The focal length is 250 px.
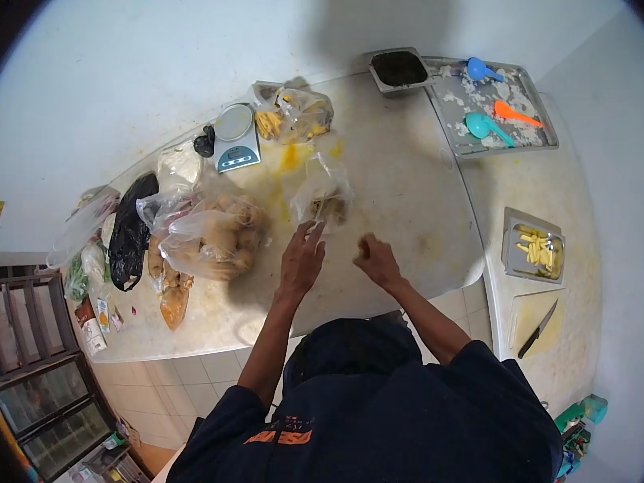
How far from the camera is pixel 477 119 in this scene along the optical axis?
2.090 feet

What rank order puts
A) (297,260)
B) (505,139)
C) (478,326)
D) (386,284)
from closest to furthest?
(297,260), (386,284), (505,139), (478,326)

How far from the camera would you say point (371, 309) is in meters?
0.638

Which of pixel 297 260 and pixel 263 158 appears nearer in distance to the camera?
pixel 297 260

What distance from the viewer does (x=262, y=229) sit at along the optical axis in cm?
68.7

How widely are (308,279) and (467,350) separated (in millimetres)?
312

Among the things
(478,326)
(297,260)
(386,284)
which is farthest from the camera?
(478,326)

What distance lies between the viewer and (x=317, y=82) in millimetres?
695

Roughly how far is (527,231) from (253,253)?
0.896 m

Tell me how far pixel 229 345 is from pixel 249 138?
64.1cm

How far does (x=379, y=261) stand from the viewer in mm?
539

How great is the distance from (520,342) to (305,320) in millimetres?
756

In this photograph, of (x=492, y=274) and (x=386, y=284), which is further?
(x=492, y=274)

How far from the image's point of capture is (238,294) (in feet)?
2.330

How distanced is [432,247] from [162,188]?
0.879m

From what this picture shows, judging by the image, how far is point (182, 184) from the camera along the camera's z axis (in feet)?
2.320

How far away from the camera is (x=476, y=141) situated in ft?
2.150

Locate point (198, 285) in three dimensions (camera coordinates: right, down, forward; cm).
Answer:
(-39.8, 13.4, 71.5)

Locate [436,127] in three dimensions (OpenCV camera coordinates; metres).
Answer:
(0.353, -0.363, 0.661)

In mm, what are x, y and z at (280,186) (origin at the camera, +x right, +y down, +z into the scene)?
(-124, -161, 713)

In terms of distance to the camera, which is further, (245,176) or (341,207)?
(245,176)

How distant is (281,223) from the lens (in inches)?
27.94

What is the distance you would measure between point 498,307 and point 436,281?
0.859 ft
